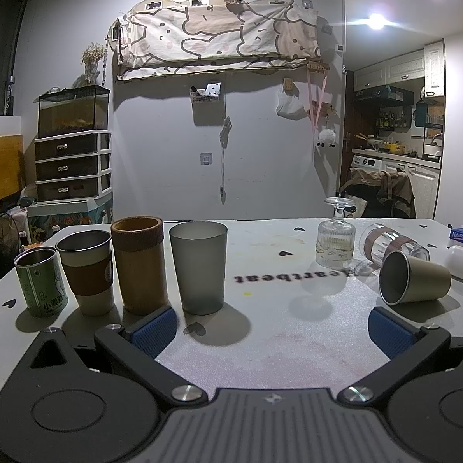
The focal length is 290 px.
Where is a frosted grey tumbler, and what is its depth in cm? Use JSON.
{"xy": [198, 242], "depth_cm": 33.5}
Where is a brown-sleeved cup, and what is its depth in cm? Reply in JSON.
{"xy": [137, 237], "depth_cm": 32.6}
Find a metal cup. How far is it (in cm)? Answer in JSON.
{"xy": [36, 265], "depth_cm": 29.3}
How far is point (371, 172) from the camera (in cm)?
143.6
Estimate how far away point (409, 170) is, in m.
2.346
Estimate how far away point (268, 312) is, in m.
0.389
